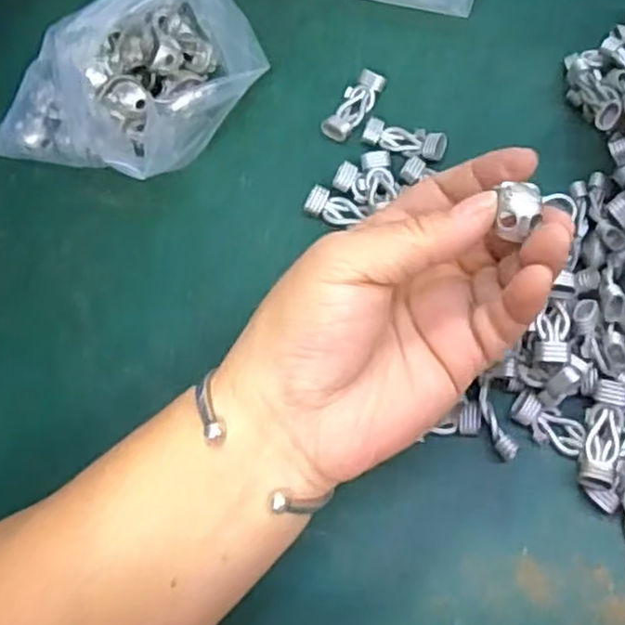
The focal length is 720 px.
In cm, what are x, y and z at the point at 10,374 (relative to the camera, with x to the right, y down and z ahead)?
(-14.1, 2.7, 38.8)

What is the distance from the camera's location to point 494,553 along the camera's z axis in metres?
0.314

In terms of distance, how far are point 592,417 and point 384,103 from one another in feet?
0.663

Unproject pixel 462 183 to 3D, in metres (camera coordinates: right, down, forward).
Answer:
(0.058, -0.050, 0.267)

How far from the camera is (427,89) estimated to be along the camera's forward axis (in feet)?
1.286

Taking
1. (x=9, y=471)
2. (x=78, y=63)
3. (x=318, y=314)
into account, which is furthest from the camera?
(x=9, y=471)

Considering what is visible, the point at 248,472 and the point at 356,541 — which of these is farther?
the point at 356,541

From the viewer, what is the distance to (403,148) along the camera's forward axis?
380 mm

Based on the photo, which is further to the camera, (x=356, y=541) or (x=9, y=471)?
(x=9, y=471)

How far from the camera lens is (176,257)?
1.271ft

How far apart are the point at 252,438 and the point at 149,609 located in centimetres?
5.9

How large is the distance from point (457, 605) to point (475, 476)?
5.2 centimetres

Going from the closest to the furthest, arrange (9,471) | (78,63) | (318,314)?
(318,314) < (78,63) < (9,471)

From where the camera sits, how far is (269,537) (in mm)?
252

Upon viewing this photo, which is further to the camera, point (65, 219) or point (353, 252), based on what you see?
point (65, 219)

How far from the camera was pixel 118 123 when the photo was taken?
1.301 ft

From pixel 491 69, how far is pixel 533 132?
4.9 centimetres

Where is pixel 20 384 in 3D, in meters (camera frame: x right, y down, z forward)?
(-0.136, 0.031, 0.385)

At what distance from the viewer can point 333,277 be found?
8.95 inches

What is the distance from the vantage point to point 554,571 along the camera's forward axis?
30.6cm

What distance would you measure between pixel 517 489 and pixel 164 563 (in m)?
0.153

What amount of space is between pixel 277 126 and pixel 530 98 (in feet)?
0.473

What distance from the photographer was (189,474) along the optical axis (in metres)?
0.244
